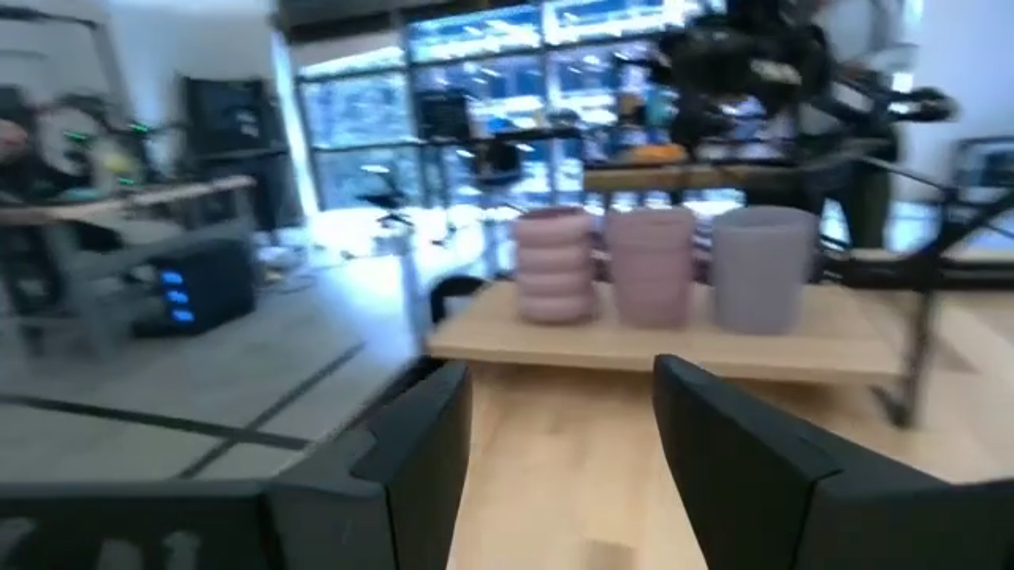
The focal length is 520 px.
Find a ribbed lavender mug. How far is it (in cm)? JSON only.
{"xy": [762, 235], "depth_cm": 41.2}
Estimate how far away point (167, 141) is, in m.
3.388
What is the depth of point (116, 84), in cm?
369.8
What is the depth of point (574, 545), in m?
0.309
